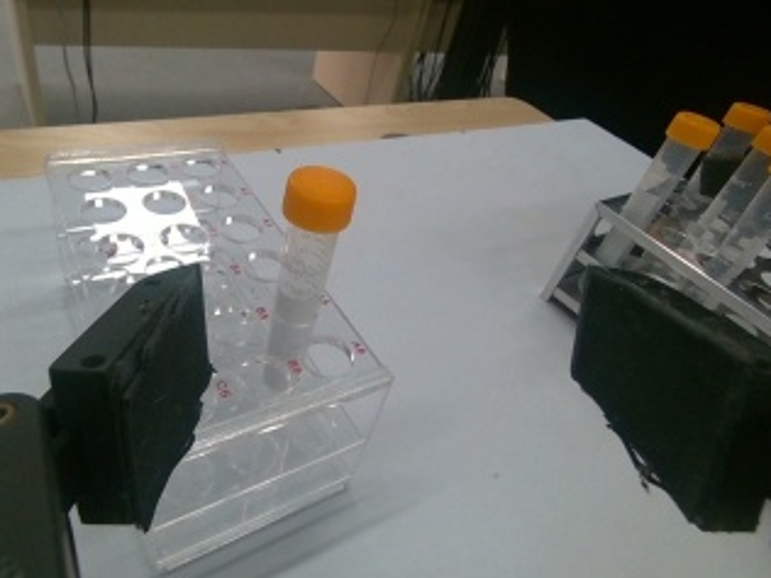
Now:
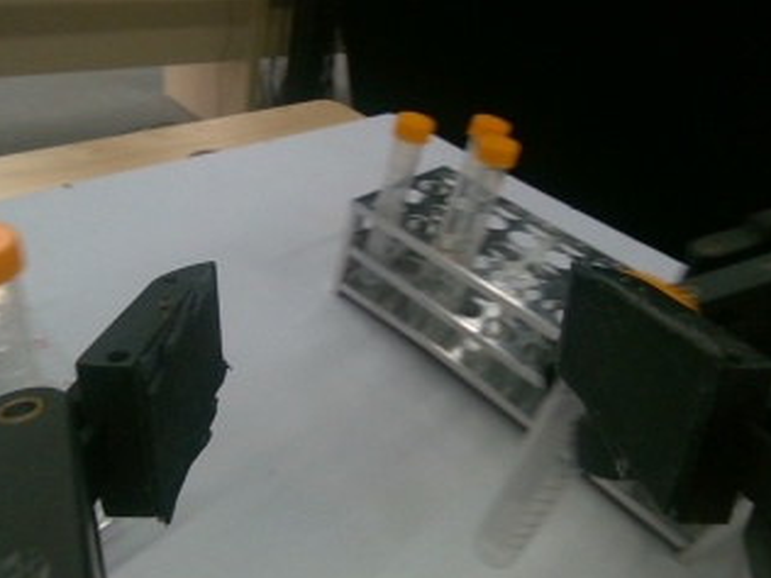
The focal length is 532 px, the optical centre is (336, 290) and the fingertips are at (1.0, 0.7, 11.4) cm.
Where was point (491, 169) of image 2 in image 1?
out of view
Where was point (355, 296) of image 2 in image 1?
[567, 302]
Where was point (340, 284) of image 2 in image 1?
[554, 288]
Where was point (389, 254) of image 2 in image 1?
[626, 264]
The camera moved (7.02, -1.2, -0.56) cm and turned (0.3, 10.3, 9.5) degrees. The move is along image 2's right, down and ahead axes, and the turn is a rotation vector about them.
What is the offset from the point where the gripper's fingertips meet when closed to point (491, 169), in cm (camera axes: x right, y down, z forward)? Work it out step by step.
Same point in image 1: out of view, so can't triangulate
Depth by eye ≈ 28.2 cm
Right of the camera = (x − centre x) × depth ÷ focal length = (491 − 336) × 28.2 ÷ 532 = 8.2 cm
Down from the camera = (y − centre y) × depth ÷ focal length = (169 − 290) × 28.2 ÷ 532 = -6.4 cm
From the fingertips = (right, down, depth) − fingertips = (8.2, -6.4, 28.2) − (1.0, 0.7, 11.4) = (7.2, -7.1, 16.8) cm
Between the fingers? no
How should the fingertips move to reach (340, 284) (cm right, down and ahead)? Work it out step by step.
Same point in image 1: (554, 288)
Lens distortion: small
With the camera's turn undone = (554, 288) rotated by (-0.3, -10.3, -9.5) degrees = (446, 264)
Parallax in x = 446 − 340 = 106 px
Pixels from centre = 446 − 336 = 110 px
Depth = (focal length × move right − pixels from centre × move ahead) ÷ parallax = (532 × 7.02 − 110 × (-0.56)) ÷ 106 = (3734.64 − (-61.6)) ÷ 106 = 3796.24 ÷ 106 = 35.8 cm
Right of the camera = (x − centre x) × depth ÷ focal length = (340 − 336) × 35.8 ÷ 532 = 0.3 cm
Down from the camera = (y − centre y) × depth ÷ focal length = (284 − 290) × 35.8 ÷ 532 = -0.4 cm
From the fingertips = (right, down, depth) − fingertips = (0.3, -0.4, 35.8) − (1.0, 0.7, 11.4) = (-0.7, -1.1, 24.4) cm
Between the fingers? no
